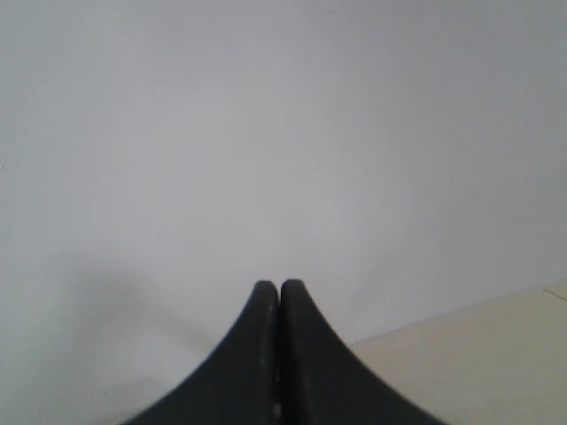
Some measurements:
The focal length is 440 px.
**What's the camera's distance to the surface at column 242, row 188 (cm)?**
Somewhere near 65.3cm.

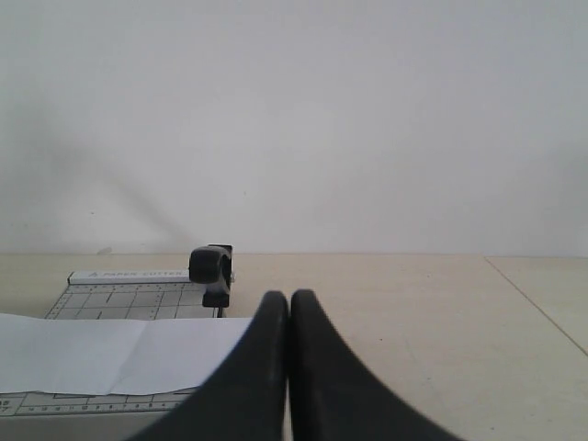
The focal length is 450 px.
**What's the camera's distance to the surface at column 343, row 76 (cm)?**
Somewhere near 61.3cm.

